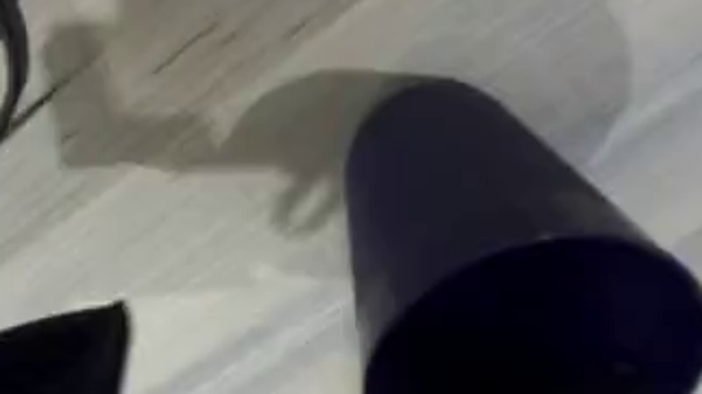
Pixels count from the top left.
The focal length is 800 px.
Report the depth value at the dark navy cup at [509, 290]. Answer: 24.5 cm
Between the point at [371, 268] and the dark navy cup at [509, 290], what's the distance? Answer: 7.1 cm
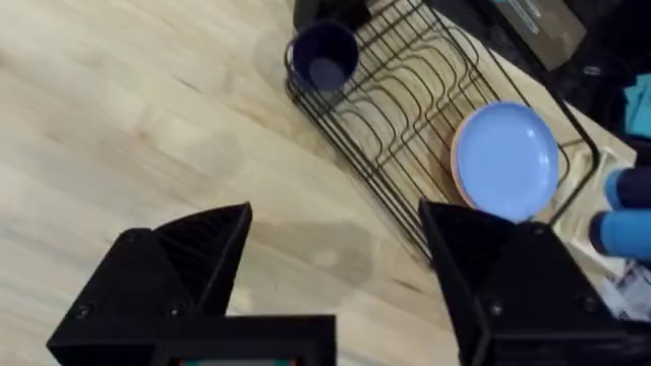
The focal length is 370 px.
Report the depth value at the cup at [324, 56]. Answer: 50.7 cm
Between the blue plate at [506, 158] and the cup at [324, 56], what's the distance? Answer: 31.1 cm
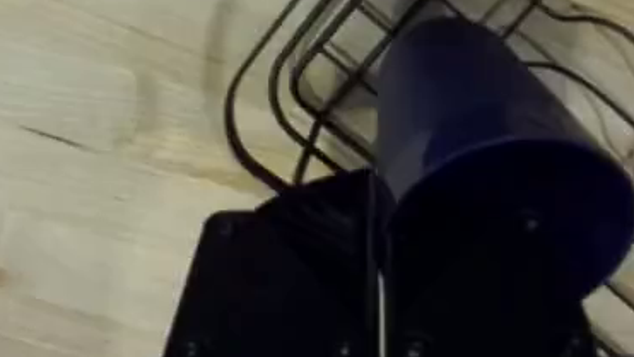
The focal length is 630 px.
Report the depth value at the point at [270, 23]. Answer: 30.8 cm
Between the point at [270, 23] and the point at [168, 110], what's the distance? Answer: 6.8 cm
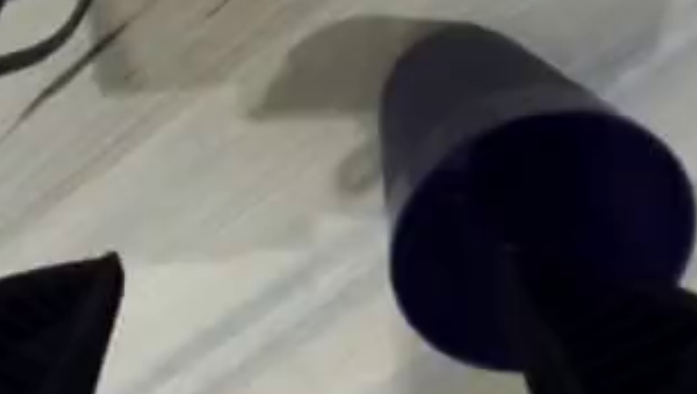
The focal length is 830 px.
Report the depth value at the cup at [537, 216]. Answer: 26.8 cm
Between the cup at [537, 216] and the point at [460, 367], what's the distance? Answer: 11.0 cm
